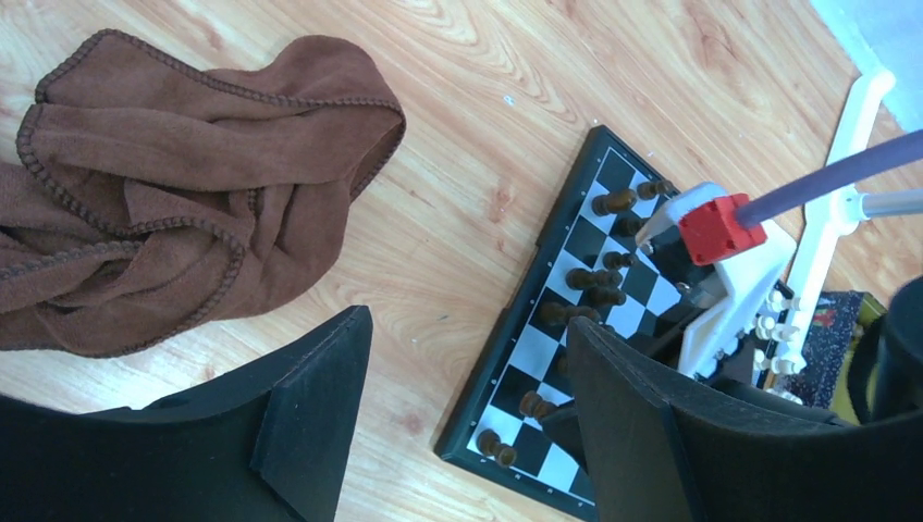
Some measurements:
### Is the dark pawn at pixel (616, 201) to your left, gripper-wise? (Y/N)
N

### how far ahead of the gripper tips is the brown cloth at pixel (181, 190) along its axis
Approximately 10.1 cm

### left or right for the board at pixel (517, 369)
Right

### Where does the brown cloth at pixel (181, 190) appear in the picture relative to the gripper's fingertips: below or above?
Above

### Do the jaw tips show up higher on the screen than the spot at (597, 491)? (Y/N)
Y

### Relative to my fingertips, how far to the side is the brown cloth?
15.2 cm to the left

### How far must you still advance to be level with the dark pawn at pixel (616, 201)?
Approximately 17.9 cm

